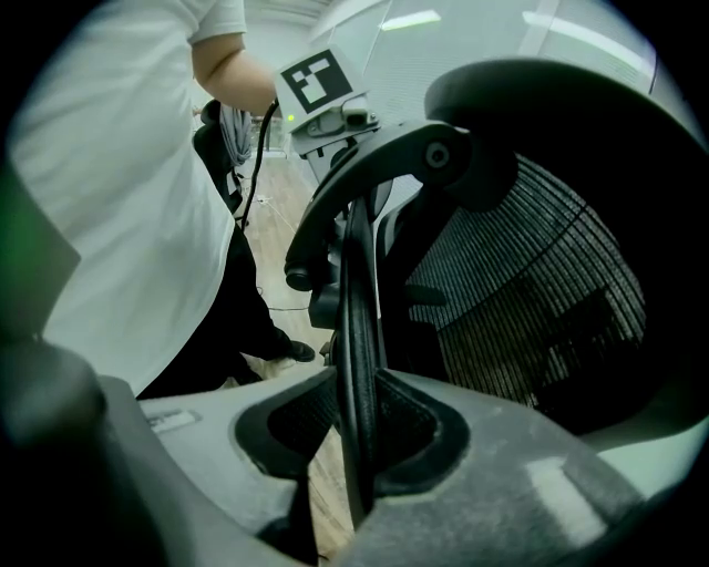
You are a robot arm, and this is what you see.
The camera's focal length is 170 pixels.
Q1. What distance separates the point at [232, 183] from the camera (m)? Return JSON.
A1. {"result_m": 1.06}

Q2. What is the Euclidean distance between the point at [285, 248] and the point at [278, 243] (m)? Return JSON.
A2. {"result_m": 0.11}

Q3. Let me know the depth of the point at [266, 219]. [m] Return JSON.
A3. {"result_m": 1.79}

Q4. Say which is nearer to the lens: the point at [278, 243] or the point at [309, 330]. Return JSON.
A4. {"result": "point at [309, 330]"}

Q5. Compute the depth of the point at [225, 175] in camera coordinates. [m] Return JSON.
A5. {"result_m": 0.92}

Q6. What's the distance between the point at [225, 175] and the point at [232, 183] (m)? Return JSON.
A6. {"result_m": 0.15}

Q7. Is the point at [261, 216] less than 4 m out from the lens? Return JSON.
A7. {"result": true}

